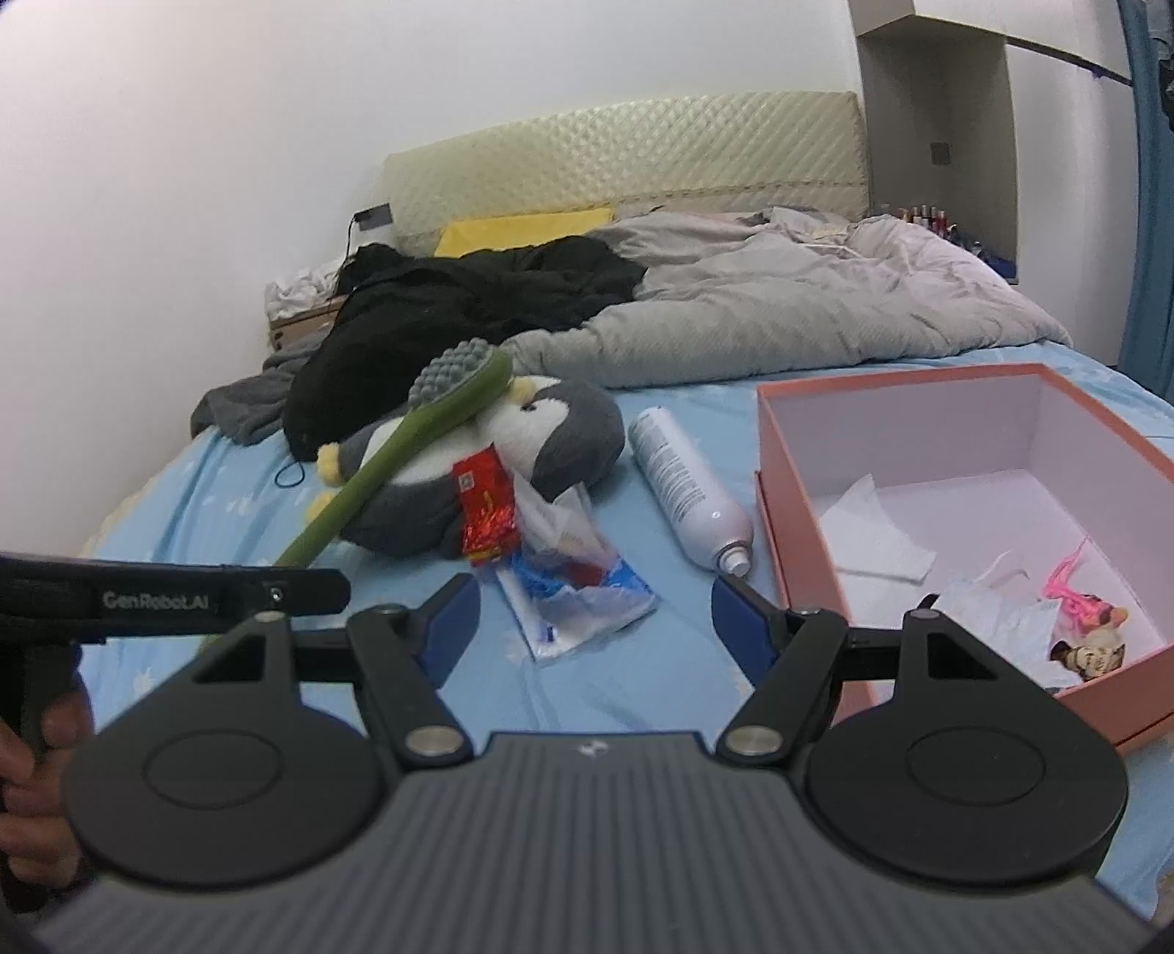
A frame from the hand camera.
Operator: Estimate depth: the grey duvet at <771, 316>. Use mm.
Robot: Its depth is about 681 millimeters.
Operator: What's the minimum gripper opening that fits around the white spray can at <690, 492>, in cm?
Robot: Approximately 5.6 centimeters.
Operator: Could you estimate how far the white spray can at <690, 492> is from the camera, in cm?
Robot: Estimated at 43.9 centimeters.
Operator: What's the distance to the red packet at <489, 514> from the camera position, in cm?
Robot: 45.9 centimeters, roughly.
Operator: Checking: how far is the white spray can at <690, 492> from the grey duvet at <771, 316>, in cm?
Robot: Looks like 35.8 centimeters.
